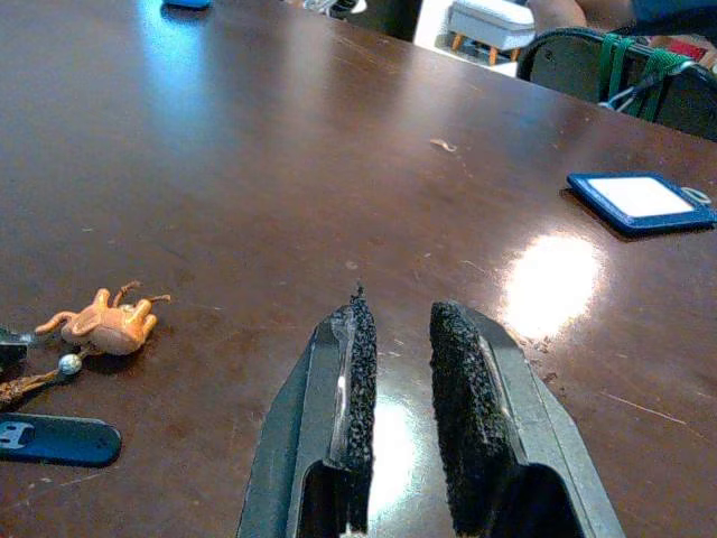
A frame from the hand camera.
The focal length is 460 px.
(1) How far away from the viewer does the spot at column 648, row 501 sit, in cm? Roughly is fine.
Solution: approximately 14 centimeters
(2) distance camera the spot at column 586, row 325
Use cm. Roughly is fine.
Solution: approximately 22 centimeters
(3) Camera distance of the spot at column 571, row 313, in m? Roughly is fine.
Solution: approximately 0.22 meters
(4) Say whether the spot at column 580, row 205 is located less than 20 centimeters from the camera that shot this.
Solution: nope
